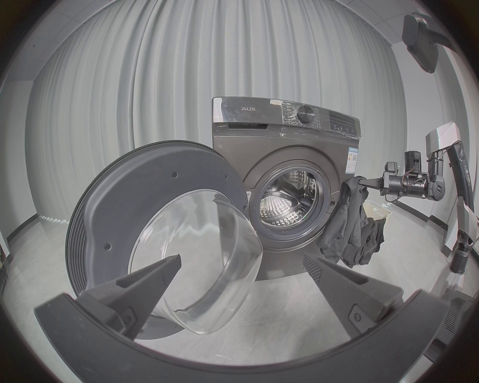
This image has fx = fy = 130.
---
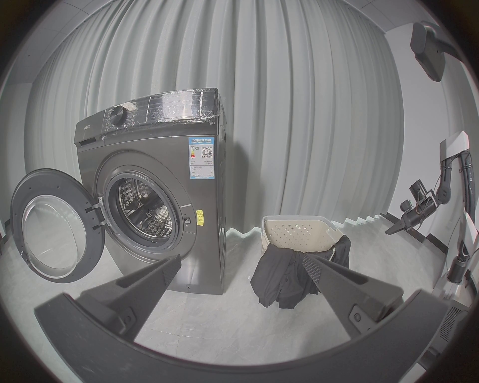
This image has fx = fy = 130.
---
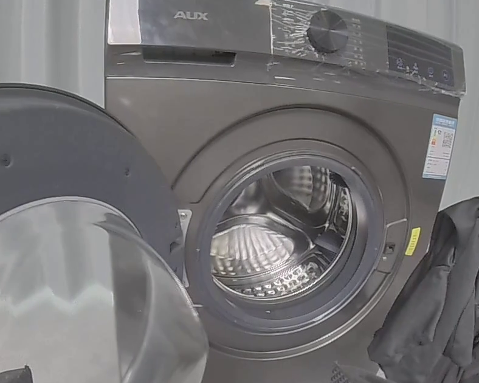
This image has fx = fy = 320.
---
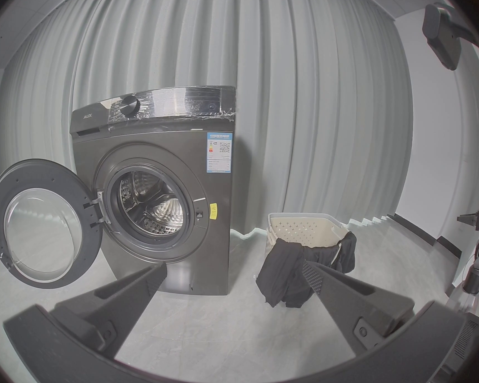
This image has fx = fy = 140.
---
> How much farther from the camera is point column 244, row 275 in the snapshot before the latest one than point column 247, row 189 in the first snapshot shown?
11.4 inches
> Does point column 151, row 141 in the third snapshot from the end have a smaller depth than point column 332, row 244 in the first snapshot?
yes
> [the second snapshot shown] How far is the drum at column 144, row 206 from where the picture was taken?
27.6 inches
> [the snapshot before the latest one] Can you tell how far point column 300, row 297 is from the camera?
25.0 inches
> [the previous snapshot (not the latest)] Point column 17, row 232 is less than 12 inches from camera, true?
yes
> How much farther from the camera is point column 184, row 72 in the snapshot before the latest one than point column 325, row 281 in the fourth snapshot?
13.0 inches
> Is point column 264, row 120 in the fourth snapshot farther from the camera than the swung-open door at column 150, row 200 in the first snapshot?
yes
